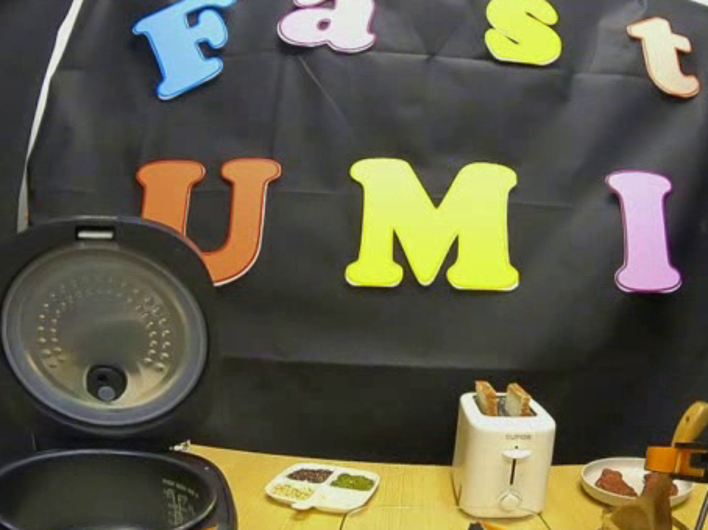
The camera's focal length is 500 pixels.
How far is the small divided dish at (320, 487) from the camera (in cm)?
72.2
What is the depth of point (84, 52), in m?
0.881
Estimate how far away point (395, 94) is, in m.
0.908
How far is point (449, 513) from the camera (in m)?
0.605
